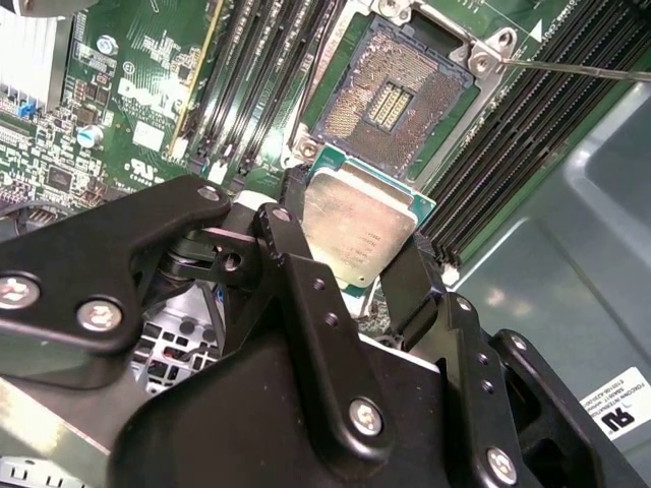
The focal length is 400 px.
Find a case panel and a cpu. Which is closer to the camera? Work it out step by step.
Case panel: pixel (569, 234), depth ≈ 18.0 cm
Cpu: pixel (355, 223), depth ≈ 15.5 cm
Depths: 15.5 < 18.0
Answer: cpu
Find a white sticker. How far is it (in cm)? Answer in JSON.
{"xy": [618, 398], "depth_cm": 13.4}
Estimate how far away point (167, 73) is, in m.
0.179
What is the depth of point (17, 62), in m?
0.167
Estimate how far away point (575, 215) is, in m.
0.182
